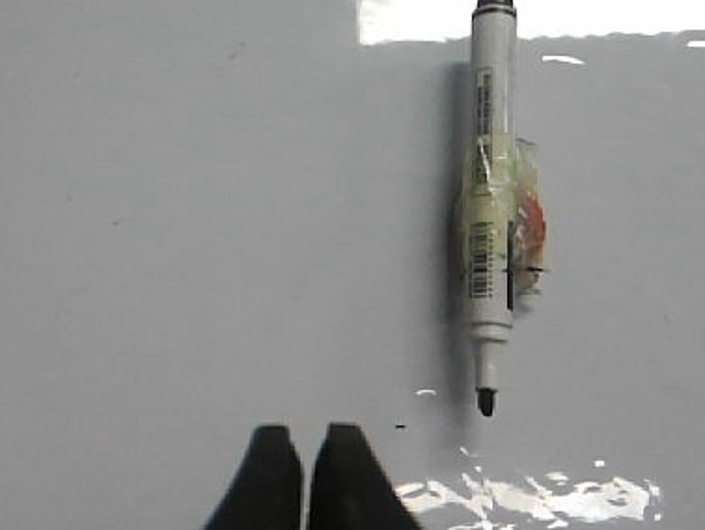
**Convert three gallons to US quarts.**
12 quarts

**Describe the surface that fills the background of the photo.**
A smooth, glossy grey-white surface

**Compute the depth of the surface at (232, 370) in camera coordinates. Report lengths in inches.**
11.2 in.

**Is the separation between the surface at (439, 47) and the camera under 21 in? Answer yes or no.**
Yes.

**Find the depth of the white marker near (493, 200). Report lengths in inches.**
11.1 in.

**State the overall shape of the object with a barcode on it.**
Long, thin and cylindrical

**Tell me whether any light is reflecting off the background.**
Yes, there are bright reflections at the top and bottom.

